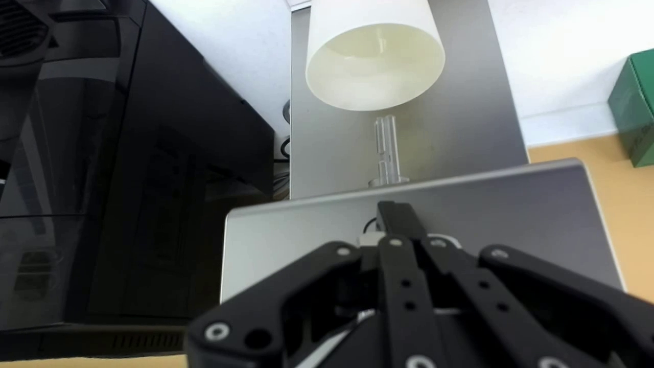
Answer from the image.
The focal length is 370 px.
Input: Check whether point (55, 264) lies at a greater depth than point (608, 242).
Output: Yep
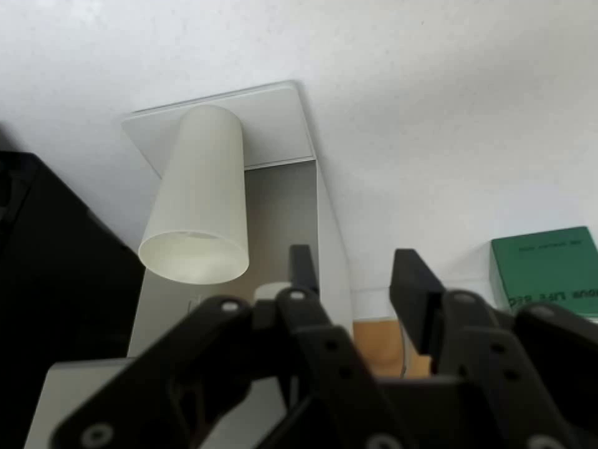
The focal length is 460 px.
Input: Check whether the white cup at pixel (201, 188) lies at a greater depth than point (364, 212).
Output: Nope
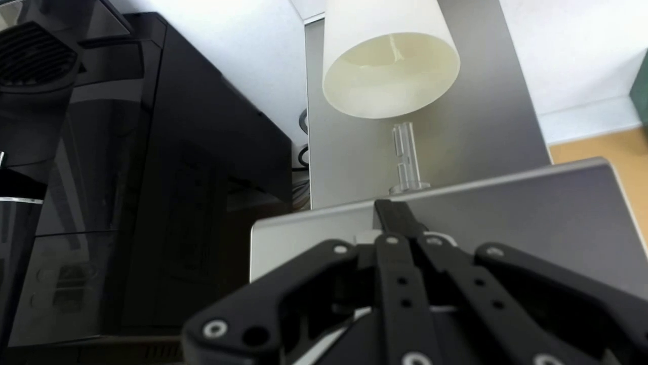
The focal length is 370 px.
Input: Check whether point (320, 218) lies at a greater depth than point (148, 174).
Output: Nope
